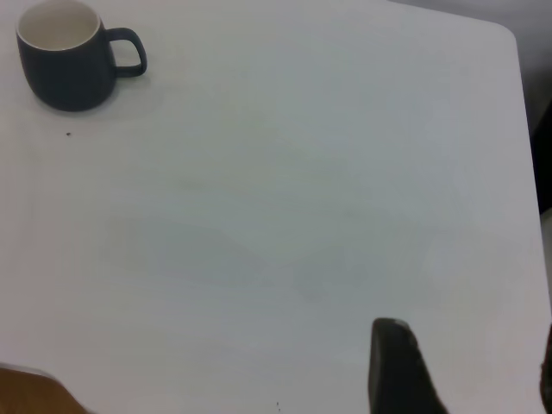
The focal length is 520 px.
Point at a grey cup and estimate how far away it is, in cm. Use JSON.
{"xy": [68, 55], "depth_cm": 49.9}
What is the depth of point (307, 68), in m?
0.630
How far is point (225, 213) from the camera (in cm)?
52.0
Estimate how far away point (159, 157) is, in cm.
54.6
